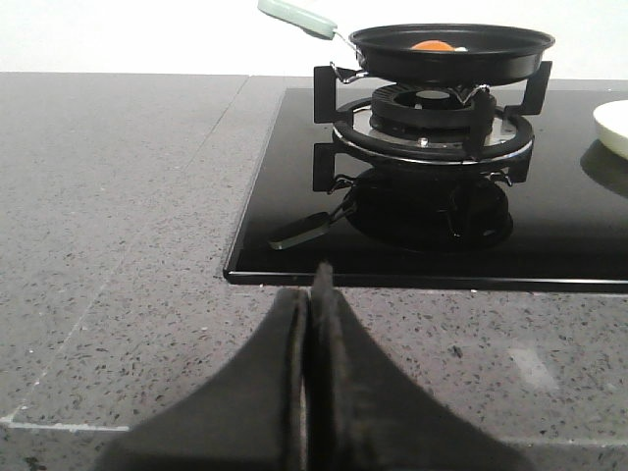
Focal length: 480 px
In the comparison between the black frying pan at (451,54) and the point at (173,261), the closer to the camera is the point at (173,261).
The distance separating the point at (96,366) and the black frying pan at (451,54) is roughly 11.3 inches.
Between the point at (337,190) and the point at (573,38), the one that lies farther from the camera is the point at (573,38).
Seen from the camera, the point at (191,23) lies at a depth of 26.2 inches.
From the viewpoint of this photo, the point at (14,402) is 7.1 inches away.
